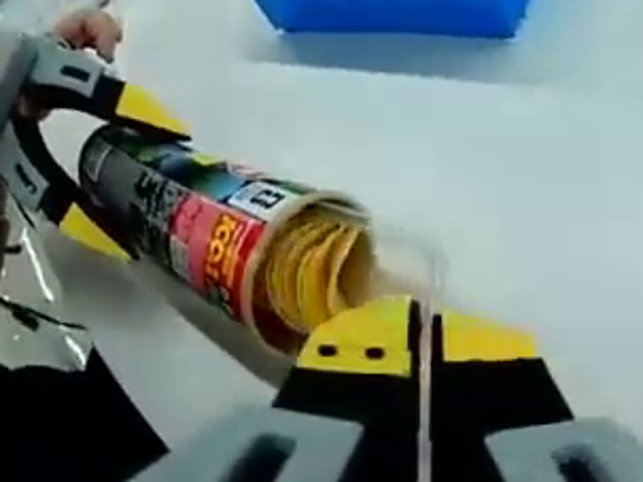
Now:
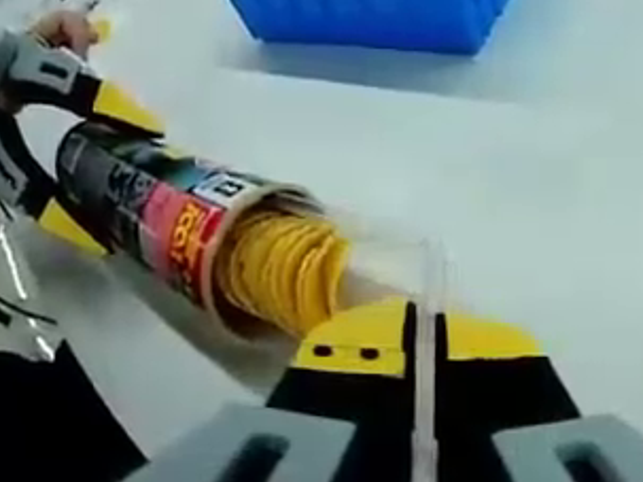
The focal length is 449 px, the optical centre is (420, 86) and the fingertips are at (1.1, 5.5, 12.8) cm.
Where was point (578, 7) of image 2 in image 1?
out of view
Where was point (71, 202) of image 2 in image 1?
[93, 207]
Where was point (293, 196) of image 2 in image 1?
[336, 205]
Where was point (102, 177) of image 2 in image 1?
[129, 185]
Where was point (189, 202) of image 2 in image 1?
[225, 214]
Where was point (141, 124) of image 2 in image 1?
[166, 126]
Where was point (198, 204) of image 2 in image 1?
[234, 217]
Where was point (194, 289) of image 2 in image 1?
[232, 306]
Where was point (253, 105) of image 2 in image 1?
[280, 100]
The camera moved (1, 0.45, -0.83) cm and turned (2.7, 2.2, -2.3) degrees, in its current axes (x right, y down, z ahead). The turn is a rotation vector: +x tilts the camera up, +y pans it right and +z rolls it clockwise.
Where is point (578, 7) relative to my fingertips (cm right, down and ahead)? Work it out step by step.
In image 1: out of view, so can't triangulate
Estimated depth ≈ 27.6 cm
Right of the camera ≈ 10.2 cm
Down from the camera ≈ -5.2 cm
From the fingertips = (right, down, depth) − fingertips = (10.2, -5.2, 27.6) − (1.1, 5.5, 12.8) = (9.1, -10.7, 14.8) cm
Between the fingers? no
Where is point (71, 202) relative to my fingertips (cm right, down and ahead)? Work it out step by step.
In image 1: (93, 207)
Lens distortion: too large to triangulate
Estimated depth ≈ 19.4 cm
Right of the camera ≈ -20.2 cm
Down from the camera ≈ 6.7 cm
From the fingertips = (right, down, depth) − fingertips = (-20.2, 6.7, 19.4) − (1.1, 5.5, 12.8) = (-21.3, 1.2, 6.6) cm
Between the fingers? no
